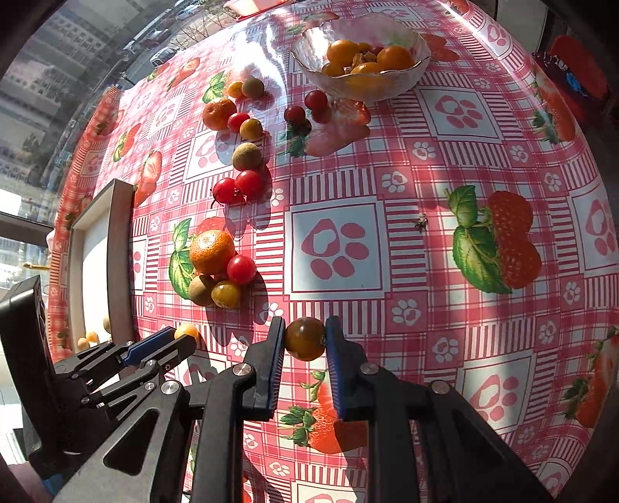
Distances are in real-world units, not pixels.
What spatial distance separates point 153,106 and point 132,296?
352 mm

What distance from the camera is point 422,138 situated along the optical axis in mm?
157

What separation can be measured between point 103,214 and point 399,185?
16.71 inches

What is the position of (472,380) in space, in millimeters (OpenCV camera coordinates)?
(121, 83, 124)

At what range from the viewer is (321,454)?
14.9cm

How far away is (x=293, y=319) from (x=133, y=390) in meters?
0.126

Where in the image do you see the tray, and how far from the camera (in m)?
(120, 248), 0.237 m

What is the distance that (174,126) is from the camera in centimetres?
26.1

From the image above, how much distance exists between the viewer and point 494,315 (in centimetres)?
12.5

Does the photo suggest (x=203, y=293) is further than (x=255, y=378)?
Yes

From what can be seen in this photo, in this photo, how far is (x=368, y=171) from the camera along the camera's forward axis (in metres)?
0.168

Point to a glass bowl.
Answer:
(420,60)

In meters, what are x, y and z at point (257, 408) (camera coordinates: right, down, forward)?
(-0.014, 0.046, 0.064)

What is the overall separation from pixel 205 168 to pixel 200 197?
0.111 ft

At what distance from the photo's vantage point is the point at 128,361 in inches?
5.67

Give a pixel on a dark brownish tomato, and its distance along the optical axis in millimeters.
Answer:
(306, 339), 107 millimeters

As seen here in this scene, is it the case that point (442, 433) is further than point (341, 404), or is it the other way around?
point (341, 404)

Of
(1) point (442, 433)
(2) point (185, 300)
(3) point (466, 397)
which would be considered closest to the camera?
(1) point (442, 433)

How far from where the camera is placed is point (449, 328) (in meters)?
0.136

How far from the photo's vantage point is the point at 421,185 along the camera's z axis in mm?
154
